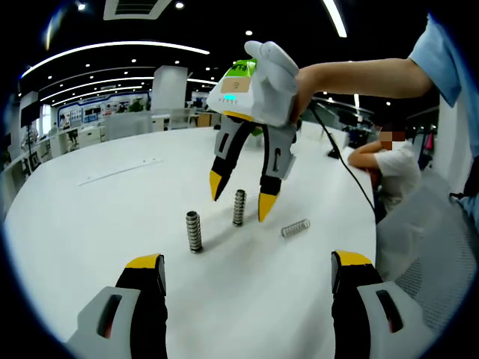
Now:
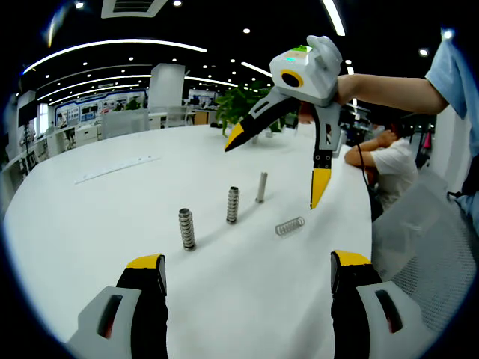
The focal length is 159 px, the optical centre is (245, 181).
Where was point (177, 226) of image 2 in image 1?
[183, 229]
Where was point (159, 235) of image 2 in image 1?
[164, 237]
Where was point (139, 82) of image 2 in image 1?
[142, 84]
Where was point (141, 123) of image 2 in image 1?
[145, 125]
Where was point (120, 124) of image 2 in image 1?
[123, 126]
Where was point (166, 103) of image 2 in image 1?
[169, 105]
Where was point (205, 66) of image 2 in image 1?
[208, 69]
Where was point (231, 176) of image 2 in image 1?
[237, 179]
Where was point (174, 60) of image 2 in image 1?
[177, 62]
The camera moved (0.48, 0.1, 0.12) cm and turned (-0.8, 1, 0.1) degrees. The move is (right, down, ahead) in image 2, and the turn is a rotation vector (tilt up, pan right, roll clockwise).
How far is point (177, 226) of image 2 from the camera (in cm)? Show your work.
Match in image 1: (183, 229)
Lens distortion: too large to triangulate
Depth by eye ≈ 21.2 cm
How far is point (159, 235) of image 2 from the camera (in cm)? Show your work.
Match in image 1: (164, 237)
Lens distortion: too large to triangulate
Depth by eye ≈ 18.9 cm
